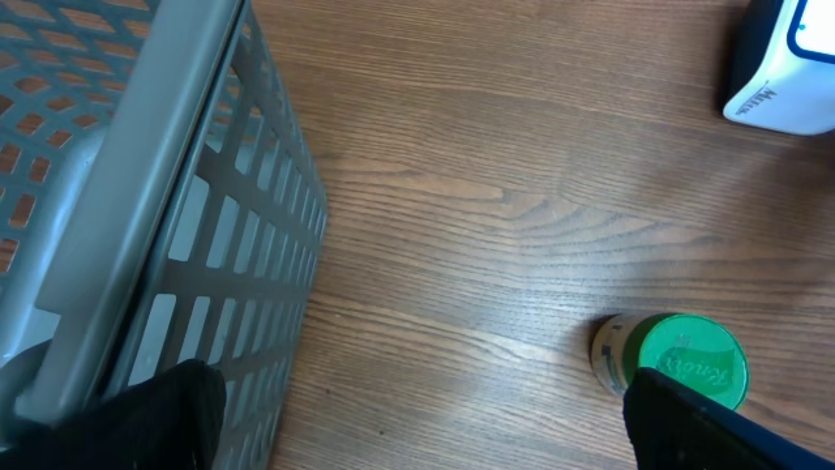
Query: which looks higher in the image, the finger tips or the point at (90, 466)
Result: the finger tips
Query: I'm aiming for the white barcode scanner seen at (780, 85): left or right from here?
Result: right
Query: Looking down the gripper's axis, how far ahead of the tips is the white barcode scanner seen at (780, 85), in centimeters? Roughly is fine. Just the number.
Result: 27
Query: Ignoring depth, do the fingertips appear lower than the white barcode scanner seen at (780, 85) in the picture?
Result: yes
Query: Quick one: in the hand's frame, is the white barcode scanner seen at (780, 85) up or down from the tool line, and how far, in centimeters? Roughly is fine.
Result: up by 3
